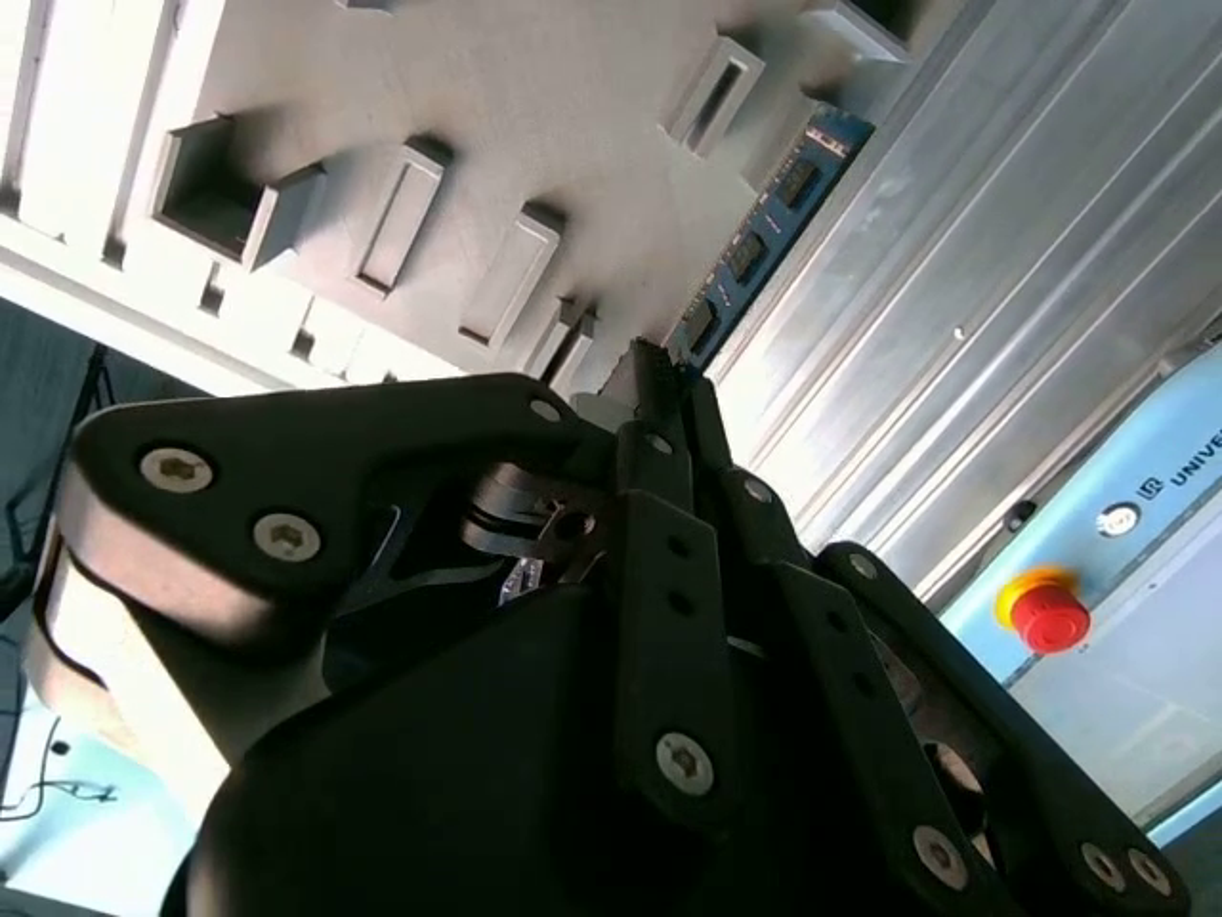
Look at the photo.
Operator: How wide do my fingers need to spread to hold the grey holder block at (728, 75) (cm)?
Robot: approximately 1.7 cm
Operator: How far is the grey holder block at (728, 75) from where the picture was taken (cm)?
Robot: approximately 24.3 cm
